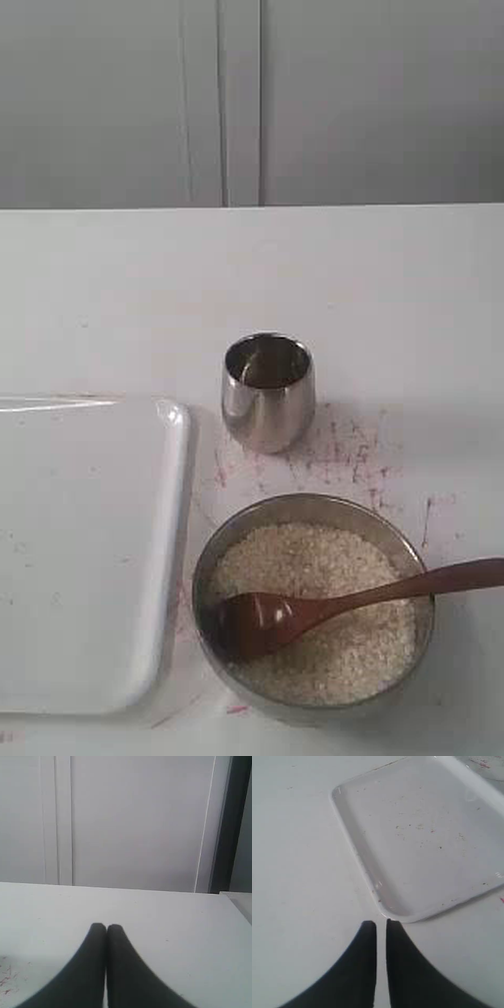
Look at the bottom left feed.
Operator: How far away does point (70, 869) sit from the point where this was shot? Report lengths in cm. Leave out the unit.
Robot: 119.5
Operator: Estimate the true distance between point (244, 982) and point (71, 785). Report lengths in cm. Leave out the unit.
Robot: 91.2
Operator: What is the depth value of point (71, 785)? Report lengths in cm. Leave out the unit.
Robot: 106.3
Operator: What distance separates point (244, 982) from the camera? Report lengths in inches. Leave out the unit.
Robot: 17.9
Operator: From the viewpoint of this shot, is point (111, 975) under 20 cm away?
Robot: Yes.
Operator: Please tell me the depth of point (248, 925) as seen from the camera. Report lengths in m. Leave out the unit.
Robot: 0.621
